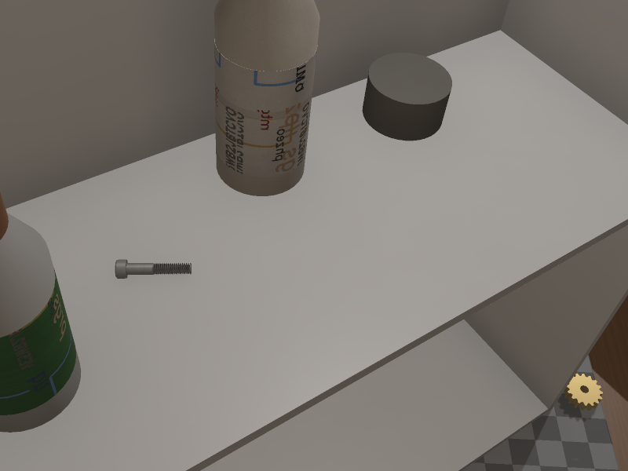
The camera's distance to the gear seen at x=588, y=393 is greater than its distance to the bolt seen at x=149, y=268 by thirty-two centimetres.
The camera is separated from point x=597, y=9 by forty-eight centimetres.
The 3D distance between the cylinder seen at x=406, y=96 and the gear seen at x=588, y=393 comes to thirty-nine centimetres.
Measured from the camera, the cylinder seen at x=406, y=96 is forty-four centimetres away.
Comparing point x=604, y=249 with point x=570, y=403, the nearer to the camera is point x=604, y=249.
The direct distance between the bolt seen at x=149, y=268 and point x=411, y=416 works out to thirty-seven centimetres.
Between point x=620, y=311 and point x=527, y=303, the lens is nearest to point x=527, y=303.
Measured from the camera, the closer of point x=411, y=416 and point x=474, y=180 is point x=474, y=180.
